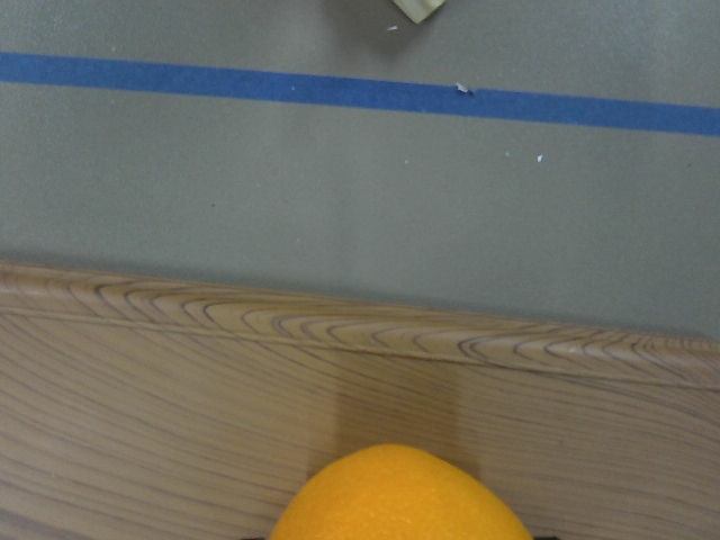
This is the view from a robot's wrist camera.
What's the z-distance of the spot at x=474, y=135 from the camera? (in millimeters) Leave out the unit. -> 183
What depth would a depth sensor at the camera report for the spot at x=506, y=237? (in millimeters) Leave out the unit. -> 183
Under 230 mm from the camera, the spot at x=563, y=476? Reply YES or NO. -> YES.
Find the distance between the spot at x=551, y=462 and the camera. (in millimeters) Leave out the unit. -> 168
